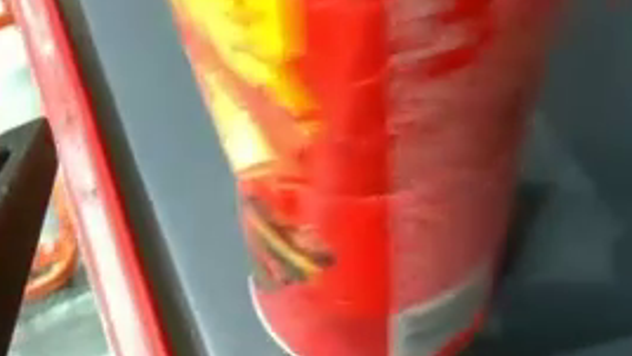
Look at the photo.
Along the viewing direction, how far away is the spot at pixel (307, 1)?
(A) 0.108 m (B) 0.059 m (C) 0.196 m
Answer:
A
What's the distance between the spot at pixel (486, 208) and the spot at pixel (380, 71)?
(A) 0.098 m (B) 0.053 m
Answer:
B
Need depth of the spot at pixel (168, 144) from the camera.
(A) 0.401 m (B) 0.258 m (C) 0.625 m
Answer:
B
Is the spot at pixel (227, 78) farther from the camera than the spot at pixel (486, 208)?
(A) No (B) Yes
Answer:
A
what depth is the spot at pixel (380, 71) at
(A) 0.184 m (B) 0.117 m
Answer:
B
